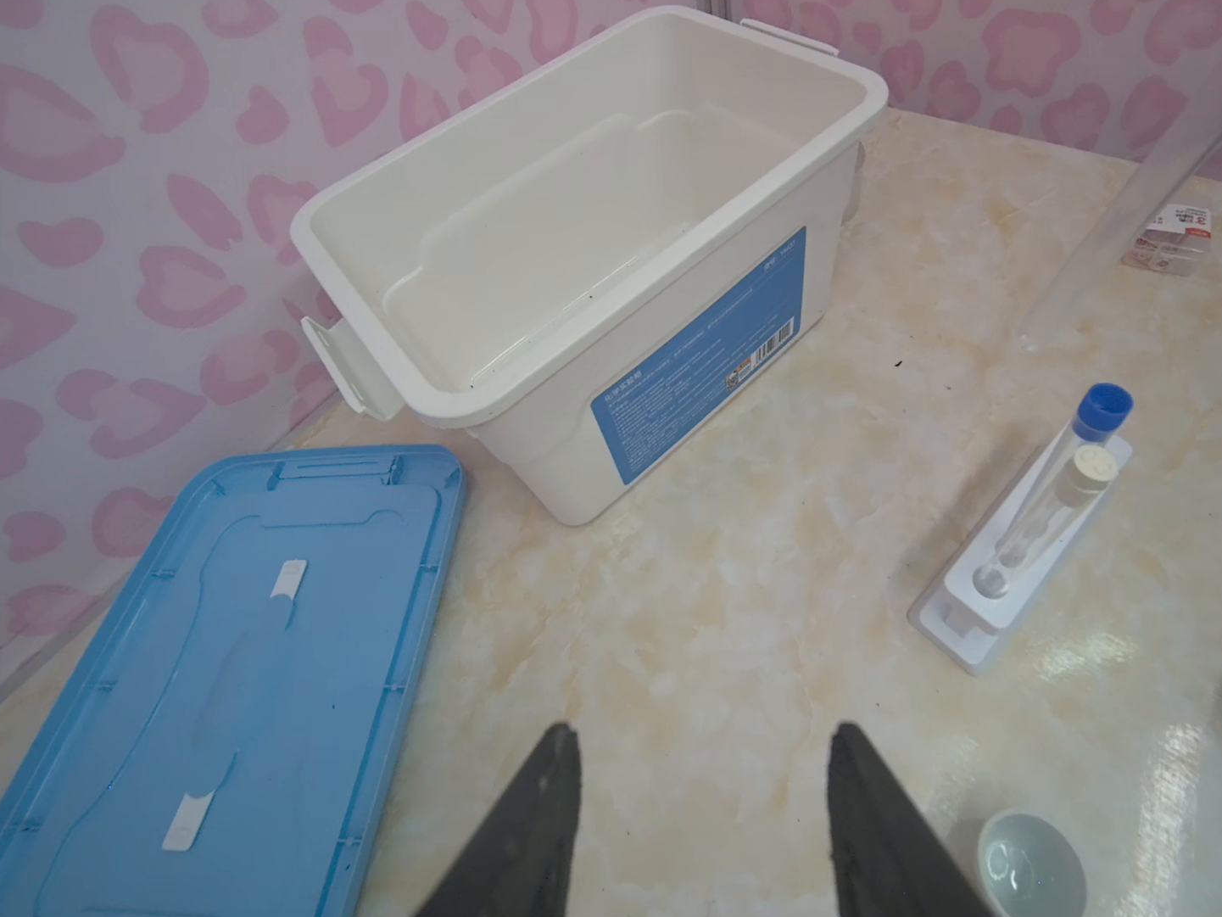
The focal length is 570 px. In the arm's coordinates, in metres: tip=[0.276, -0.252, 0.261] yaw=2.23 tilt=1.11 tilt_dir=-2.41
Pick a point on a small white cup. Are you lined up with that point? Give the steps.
Small white cup: at (1033, 878)
Where the gripper would land if lowered straight down: (759, 841)
Offset right in the image: about 0.125 m
Offset up in the image: about -0.016 m
Image right, in the arm's axes = (cos(yaw), sin(yaw)) = (cos(2.23), sin(2.23)) = (-0.612, 0.790)
Image up, in the arm's axes = (-sin(yaw), cos(yaw)) = (-0.790, -0.612)
Move = offset right * image right + offset up * image up = 0.125 * (-0.612, 0.790) + (-0.016) * (-0.790, -0.612) = (-0.064, 0.109) m
Target = tip + move = (0.276, -0.252) + (-0.064, 0.109) = (0.212, -0.143) m
Distance to move = sqrt((-0.064)^2 + 0.109^2) = 0.126 m
Lined up (within 0.02 m)? 0.126 >= 0.02, so no
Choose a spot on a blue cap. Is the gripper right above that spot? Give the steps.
Blue cap: at (1106, 404)
Where the gripper would land if lowered straight down: (759, 841)
Offset right in the image: about 0.149 m
Offset up in the image: about 0.121 m
Image right, in the arm's axes = (cos(yaw), sin(yaw)) = (cos(2.23), sin(2.23)) = (-0.612, 0.790)
Image up, in the arm's axes = (-sin(yaw), cos(yaw)) = (-0.790, -0.612)
Move = offset right * image right + offset up * image up = 0.149 * (-0.612, 0.790) + 0.121 * (-0.790, -0.612) = (-0.187, 0.044) m
Target = tip + move = (0.276, -0.252) + (-0.187, 0.044) = (0.089, -0.208) m
Distance to move = sqrt((-0.187)^2 + 0.044^2) = 0.192 m
Lined up (within 0.02 m)? 0.192 >= 0.02, so no
